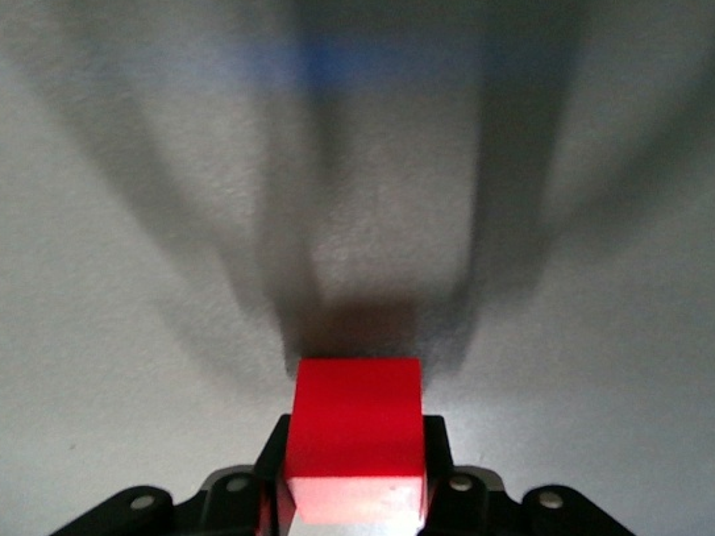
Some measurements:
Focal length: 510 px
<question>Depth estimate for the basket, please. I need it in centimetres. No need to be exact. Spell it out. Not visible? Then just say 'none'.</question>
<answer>none</answer>
<question>20 centimetres — is the surface at column 95, row 94 closer than that to the camera?</question>
<answer>yes</answer>
<question>Give me the depth of the surface at column 607, row 281. I need it in centimetres. No need to be exact. Spell it out.</question>
<answer>twelve centimetres</answer>
